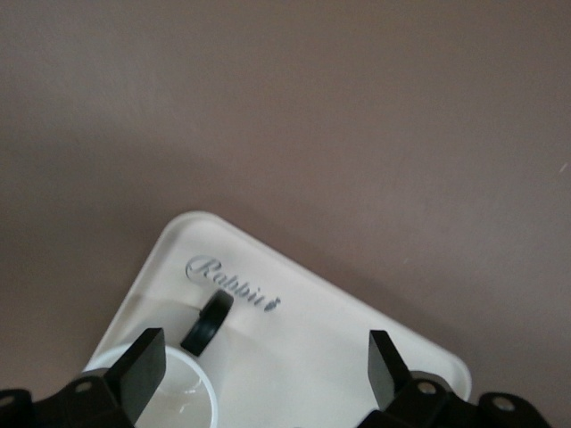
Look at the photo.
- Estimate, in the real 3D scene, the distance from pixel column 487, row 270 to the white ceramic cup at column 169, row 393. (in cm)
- Approx. 30.4 cm
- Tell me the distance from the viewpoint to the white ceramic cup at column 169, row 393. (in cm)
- Approx. 30.7 cm
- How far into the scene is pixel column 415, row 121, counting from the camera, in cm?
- Approx. 29.4 cm
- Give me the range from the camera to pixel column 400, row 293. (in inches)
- Approx. 12.1 in
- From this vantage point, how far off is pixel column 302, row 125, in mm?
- Approx. 294 mm
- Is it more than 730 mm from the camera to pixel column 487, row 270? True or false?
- False
